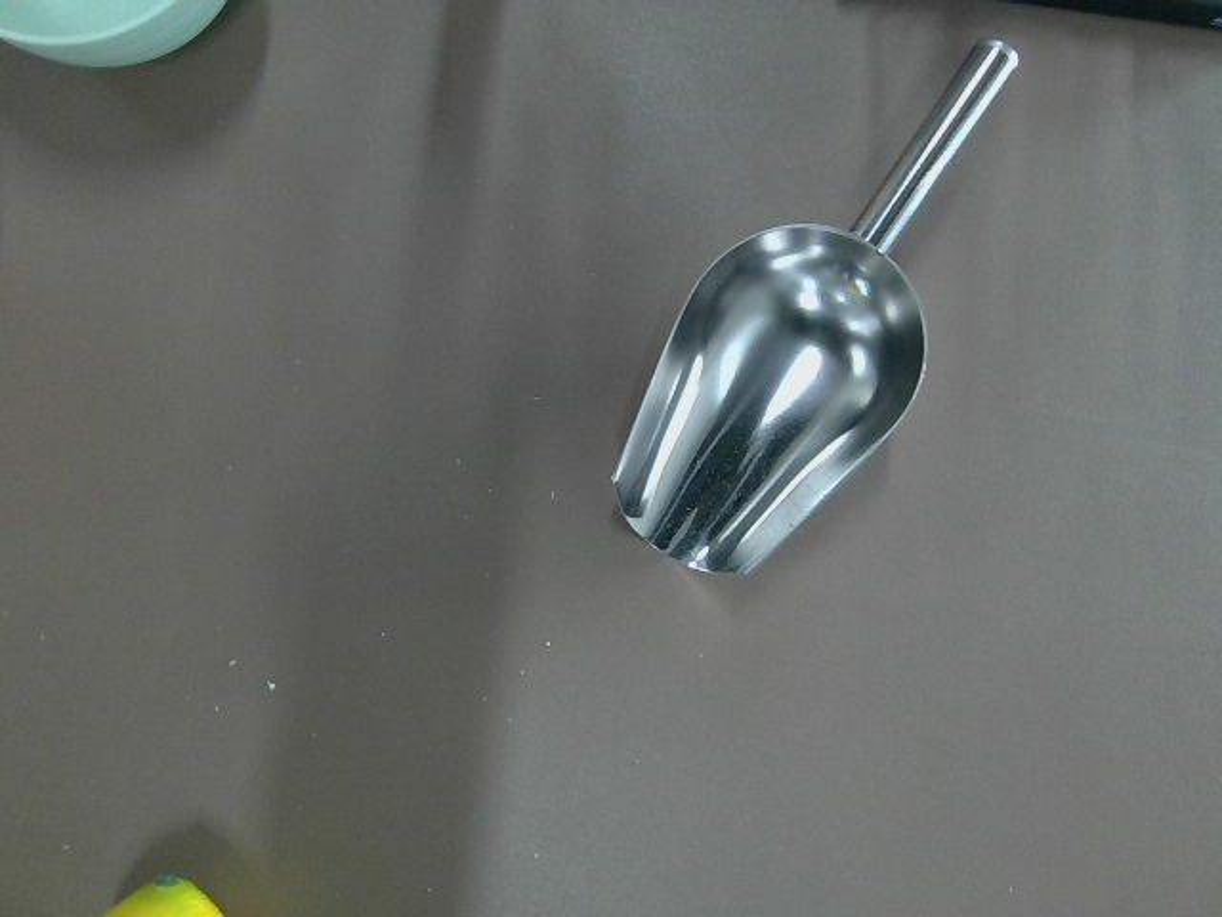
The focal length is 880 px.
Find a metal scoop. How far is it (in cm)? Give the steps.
Location: (791, 367)
Endpoints: (736, 246), (925, 346)
Size in pixels = √((925 − 736)² + (346 − 246)²) = 214 px
Actual size ≈ 8.3 cm
Distance from the camera = focal length × actual size ÷ size in pixels = 880 × 8.3 ÷ 214 = 34.1 cm
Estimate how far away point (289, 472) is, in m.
0.381
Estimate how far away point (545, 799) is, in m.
0.369
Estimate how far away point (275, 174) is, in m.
0.393
